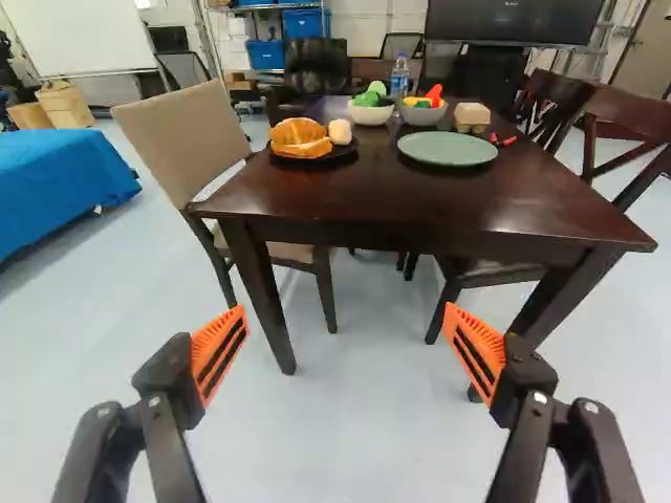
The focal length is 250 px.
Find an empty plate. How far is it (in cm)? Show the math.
Position in the image: (448, 149)
Edges: (398, 149), (497, 149)
Apparent span = 497 - 398 = 99 px
True span ≈ 25.5 cm
Depth = focal length · true span / apparent span = 250 · 25.5 / 99 = 64.4 cm
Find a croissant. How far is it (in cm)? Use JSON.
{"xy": [297, 131], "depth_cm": 59.2}
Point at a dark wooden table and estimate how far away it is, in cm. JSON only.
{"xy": [420, 205], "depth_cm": 46.8}
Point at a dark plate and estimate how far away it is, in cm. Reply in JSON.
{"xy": [344, 153], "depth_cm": 63.4}
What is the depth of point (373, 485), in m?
0.689
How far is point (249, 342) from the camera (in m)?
1.018
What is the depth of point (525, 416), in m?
0.096
